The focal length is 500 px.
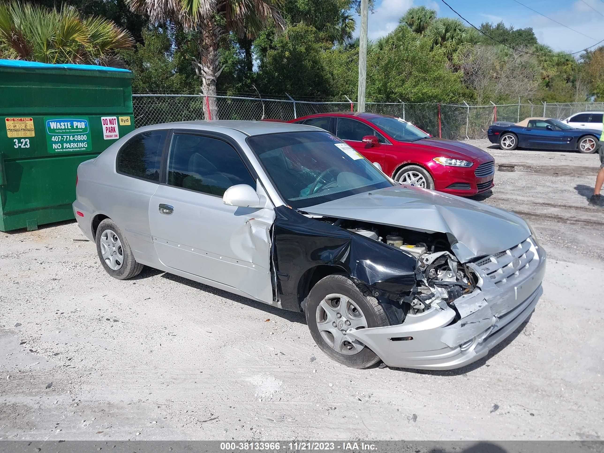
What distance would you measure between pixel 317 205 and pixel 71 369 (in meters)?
2.23

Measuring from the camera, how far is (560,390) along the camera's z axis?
341cm

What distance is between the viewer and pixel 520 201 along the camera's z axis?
9.37 meters

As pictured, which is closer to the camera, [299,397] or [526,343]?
[299,397]

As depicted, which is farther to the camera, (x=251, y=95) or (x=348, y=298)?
(x=251, y=95)

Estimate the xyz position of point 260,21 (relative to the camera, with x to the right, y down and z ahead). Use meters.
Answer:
(-1.01, -4.97, 12.18)

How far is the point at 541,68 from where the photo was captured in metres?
45.0

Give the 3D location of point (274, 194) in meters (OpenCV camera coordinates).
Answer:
(-0.22, -0.25, 3.97)

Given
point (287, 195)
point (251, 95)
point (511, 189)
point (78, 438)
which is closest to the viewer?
point (78, 438)

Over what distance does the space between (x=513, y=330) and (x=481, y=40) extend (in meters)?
42.2

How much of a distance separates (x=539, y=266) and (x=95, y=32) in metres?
10.00

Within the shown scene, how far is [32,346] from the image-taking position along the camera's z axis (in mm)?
4113

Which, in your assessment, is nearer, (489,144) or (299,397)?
(299,397)

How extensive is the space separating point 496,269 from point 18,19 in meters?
9.92

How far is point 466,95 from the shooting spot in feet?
91.4

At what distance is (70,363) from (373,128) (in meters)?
7.07

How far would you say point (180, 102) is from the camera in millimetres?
13102

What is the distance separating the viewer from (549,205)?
29.5 feet

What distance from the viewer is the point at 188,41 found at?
16406 millimetres

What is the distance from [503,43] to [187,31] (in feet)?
154

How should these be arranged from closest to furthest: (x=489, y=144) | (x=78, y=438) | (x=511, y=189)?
1. (x=78, y=438)
2. (x=511, y=189)
3. (x=489, y=144)

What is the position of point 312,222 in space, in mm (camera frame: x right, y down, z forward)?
(75, -29, 3711)

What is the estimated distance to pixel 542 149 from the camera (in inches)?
741
